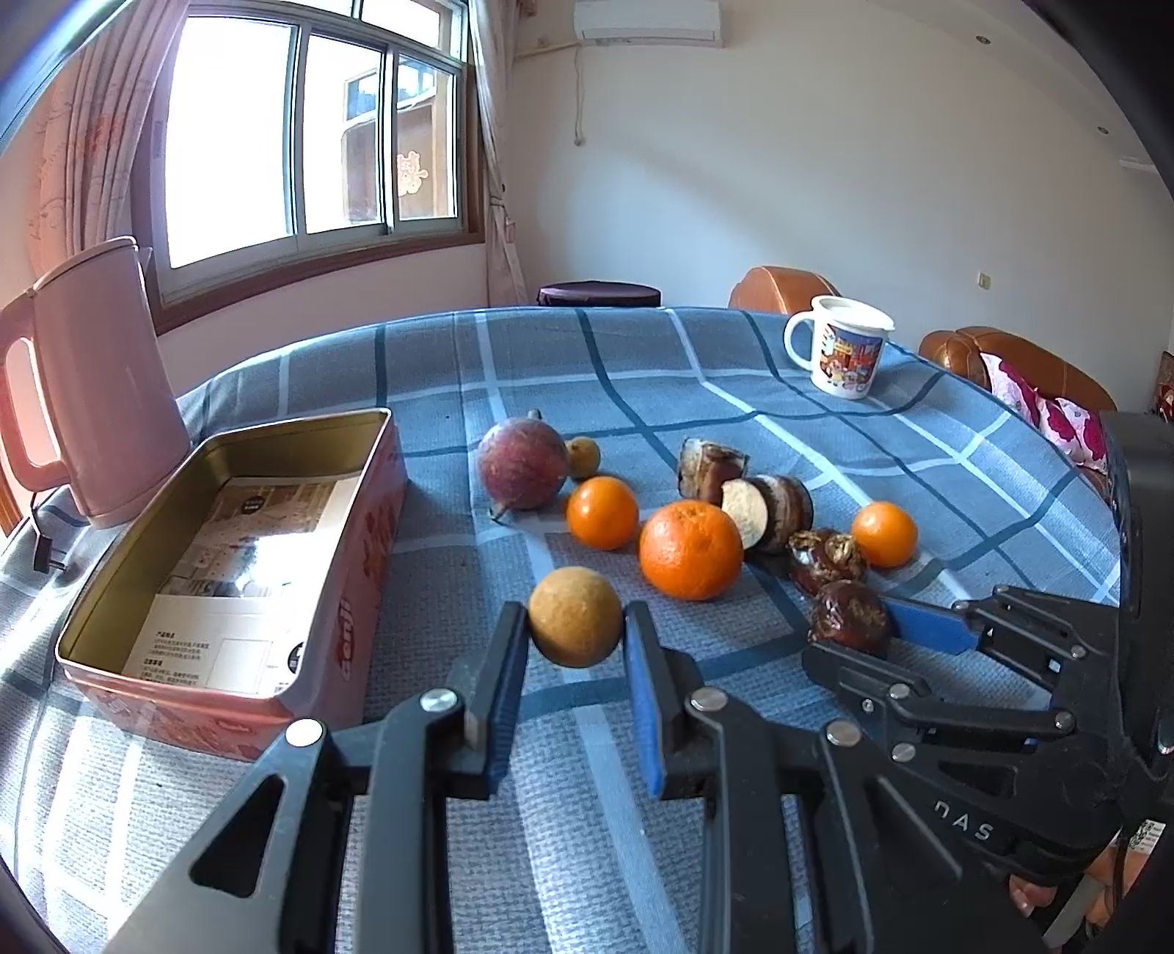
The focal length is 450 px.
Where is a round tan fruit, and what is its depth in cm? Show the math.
Pixel: (577, 614)
Edge pixels: (567, 566), (585, 667)
Size in the image = √((585 − 567)² + (667 − 566)²) = 103 px
Real size ≈ 2.7 cm
Depth = focal length × real size / size in the image = 450 × 2.7 / 103 = 11.8 cm
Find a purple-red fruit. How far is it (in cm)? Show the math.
Pixel: (523, 465)
Edge pixels: (509, 419), (536, 508)
Size in the image = √((536 − 509)² + (508 − 419)²) = 93 px
Real size ≈ 4.8 cm
Depth = focal length × real size / size in the image = 450 × 4.8 / 93 = 23.2 cm
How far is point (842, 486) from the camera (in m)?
0.260
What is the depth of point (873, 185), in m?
1.556
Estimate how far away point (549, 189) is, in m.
2.088
